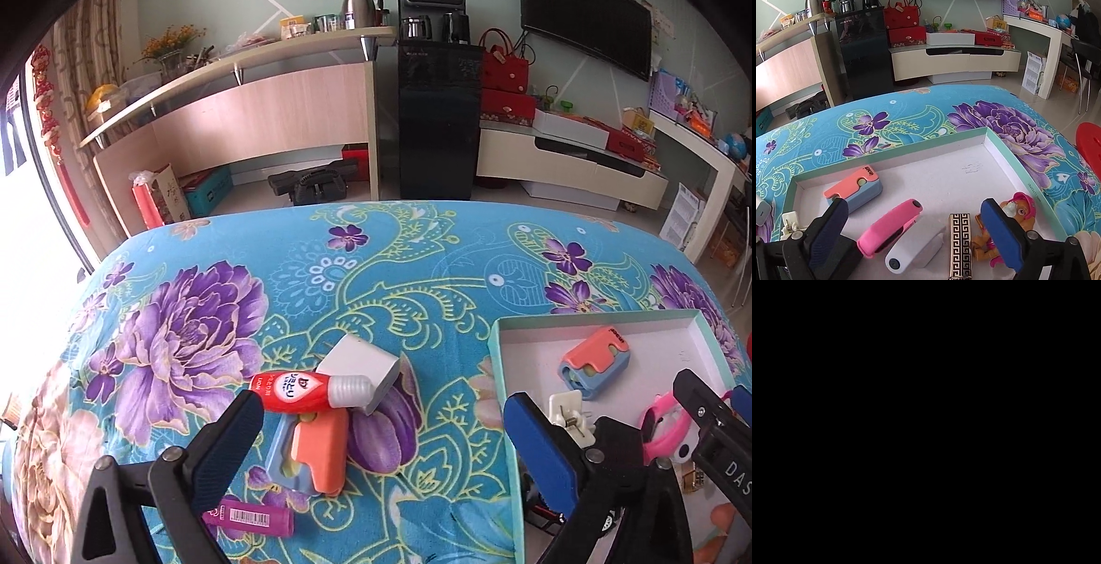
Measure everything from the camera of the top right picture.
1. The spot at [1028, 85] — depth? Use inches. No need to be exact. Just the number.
55
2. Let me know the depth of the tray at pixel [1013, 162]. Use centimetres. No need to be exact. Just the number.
19
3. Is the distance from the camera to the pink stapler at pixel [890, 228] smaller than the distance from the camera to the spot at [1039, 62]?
yes
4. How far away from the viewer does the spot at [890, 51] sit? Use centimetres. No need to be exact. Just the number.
110
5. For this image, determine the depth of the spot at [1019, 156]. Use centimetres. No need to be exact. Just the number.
23
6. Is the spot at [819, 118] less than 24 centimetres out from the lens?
no
